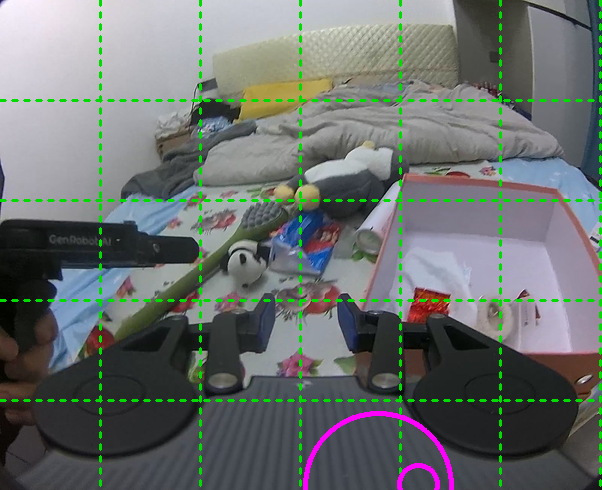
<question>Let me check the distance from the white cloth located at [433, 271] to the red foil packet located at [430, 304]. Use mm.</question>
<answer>Roughly 70 mm in a straight line.</answer>
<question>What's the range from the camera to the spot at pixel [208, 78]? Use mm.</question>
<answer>1878 mm or so.</answer>
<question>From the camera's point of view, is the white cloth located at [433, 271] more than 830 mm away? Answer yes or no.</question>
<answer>no</answer>
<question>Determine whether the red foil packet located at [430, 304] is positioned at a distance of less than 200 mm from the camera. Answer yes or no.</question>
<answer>no</answer>
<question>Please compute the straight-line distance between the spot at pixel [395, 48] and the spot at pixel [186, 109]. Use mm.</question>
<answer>~1565 mm</answer>
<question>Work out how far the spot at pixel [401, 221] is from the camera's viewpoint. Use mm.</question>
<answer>I'd say 462 mm.</answer>
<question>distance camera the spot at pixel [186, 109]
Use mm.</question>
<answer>The spot at pixel [186, 109] sits about 1817 mm away.</answer>
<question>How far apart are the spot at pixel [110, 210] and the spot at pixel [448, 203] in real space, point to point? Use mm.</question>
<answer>About 1696 mm apart.</answer>
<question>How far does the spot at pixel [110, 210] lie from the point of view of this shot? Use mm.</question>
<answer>Close to 1376 mm.</answer>
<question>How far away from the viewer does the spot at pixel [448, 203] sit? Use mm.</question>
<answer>Somewhere near 453 mm.</answer>
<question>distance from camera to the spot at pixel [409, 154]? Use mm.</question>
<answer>The depth is 722 mm.</answer>
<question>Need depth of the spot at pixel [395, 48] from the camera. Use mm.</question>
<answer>Approximately 1554 mm.</answer>
